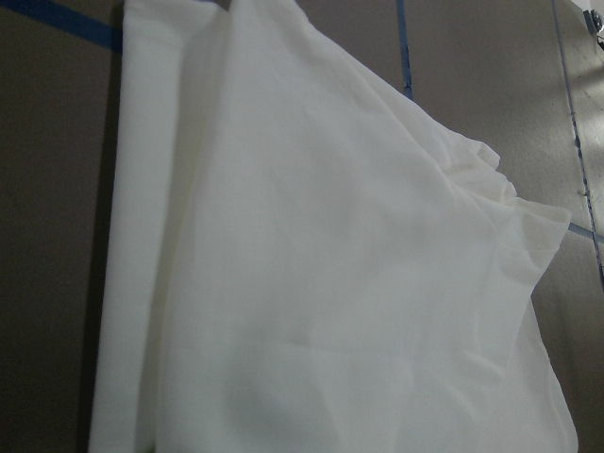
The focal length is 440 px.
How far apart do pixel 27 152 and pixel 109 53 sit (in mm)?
54

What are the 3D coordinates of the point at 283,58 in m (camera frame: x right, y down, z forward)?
(-0.010, -0.090, 0.231)

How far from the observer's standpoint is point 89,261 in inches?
6.16

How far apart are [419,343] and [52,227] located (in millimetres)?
205

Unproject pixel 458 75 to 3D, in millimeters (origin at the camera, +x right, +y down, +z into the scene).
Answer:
(138, -137, 390)

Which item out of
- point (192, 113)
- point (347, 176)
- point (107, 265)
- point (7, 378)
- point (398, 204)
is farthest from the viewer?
point (398, 204)

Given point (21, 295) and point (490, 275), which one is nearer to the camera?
point (21, 295)

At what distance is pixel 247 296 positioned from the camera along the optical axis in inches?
7.44

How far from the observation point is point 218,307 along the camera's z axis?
0.18m

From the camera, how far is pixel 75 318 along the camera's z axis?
15.0 centimetres

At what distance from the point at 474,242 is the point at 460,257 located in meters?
0.02

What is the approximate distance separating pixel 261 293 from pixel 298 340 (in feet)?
0.09

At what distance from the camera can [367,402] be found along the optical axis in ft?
0.73

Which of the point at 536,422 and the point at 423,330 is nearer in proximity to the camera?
the point at 423,330

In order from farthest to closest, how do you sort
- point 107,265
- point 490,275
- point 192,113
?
point 490,275, point 192,113, point 107,265

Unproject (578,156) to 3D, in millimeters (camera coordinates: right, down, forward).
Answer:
(372, -98, 591)

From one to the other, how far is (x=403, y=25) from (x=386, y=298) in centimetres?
22.1

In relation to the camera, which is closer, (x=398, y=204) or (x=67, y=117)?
(x=67, y=117)

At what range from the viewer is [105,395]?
149 mm

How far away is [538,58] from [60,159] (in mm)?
589

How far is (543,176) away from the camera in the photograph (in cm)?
48.4

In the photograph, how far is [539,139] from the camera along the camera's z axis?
0.50 meters

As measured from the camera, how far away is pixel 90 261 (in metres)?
0.16
